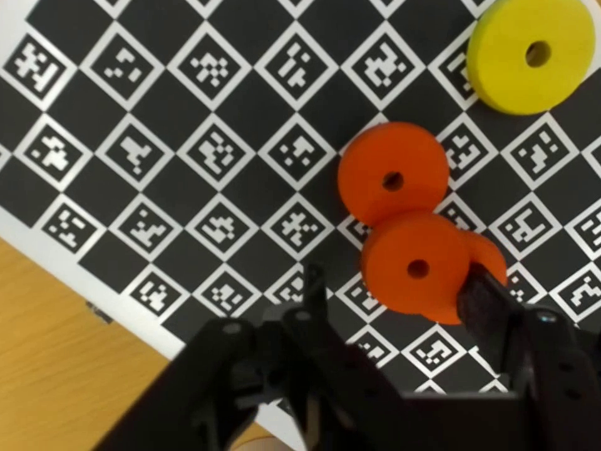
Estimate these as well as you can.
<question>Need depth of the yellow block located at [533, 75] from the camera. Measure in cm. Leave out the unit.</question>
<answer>13.9</answer>
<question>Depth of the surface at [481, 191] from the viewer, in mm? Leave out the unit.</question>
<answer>164</answer>
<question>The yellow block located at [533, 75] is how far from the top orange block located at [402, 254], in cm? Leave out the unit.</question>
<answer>6.8</answer>
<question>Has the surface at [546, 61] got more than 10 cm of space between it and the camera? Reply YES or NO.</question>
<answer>YES.</answer>
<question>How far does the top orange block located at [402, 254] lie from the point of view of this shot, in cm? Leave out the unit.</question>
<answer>15.0</answer>
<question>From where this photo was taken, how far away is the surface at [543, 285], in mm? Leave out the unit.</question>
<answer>178</answer>
